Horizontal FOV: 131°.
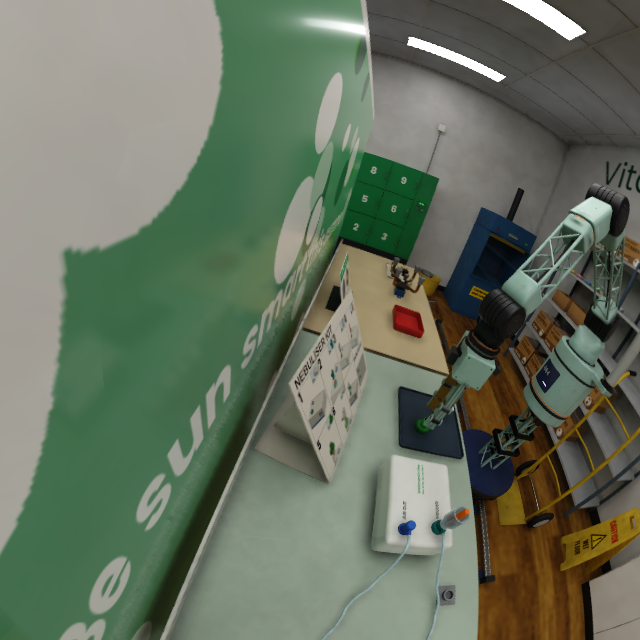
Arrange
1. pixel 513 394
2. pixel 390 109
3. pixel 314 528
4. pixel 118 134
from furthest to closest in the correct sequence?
pixel 390 109
pixel 513 394
pixel 314 528
pixel 118 134

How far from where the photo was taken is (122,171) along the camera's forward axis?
10.2cm

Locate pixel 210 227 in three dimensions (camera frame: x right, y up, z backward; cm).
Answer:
(-9.4, 8.0, -21.9)

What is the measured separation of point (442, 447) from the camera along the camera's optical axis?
71.0cm

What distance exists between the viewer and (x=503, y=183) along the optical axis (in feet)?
10.276

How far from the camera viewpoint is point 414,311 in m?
1.319

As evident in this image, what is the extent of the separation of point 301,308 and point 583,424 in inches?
106.34

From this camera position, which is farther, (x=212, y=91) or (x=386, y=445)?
(x=386, y=445)

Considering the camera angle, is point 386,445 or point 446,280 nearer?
point 386,445

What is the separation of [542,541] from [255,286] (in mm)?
2342

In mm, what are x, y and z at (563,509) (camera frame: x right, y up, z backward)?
(1941, -1511, -1240)

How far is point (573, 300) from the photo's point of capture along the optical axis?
2215 millimetres

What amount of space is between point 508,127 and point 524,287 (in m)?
4.145

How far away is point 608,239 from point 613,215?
0.403 feet

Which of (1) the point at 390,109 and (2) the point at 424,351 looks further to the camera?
(1) the point at 390,109

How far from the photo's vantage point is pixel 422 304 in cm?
151.4

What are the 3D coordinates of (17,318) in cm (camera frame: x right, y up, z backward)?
(-12.5, 0.1, -6.6)

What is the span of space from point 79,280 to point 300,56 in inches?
12.50

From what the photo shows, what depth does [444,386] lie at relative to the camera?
2.322ft

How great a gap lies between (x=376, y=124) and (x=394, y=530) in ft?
13.697

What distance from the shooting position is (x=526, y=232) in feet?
9.345

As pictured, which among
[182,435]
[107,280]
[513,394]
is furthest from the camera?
[513,394]

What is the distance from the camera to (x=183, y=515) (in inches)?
13.32
